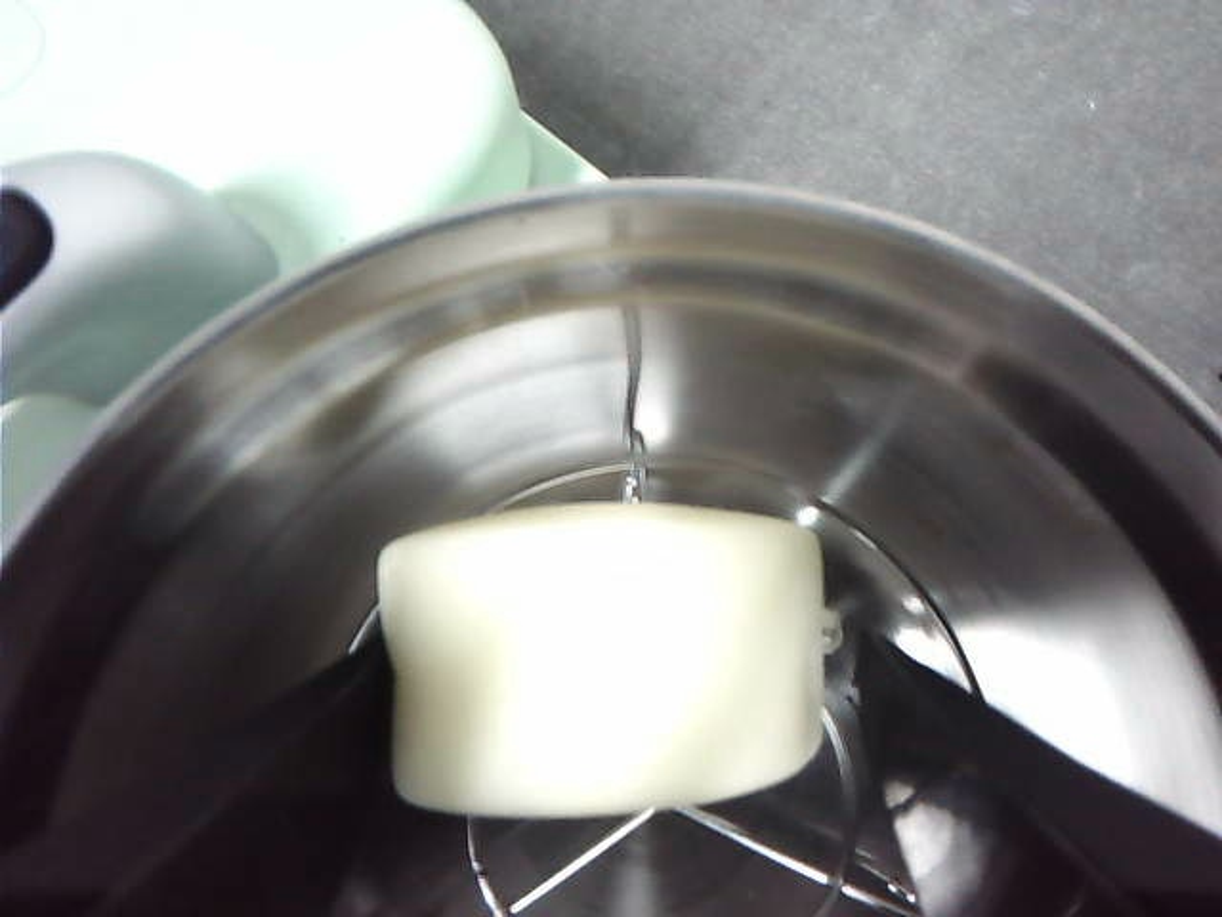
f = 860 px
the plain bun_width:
3.4 centimeters
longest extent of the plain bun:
5.5 centimeters
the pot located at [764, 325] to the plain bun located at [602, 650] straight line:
4.3 centimeters
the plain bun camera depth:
9.5 centimeters
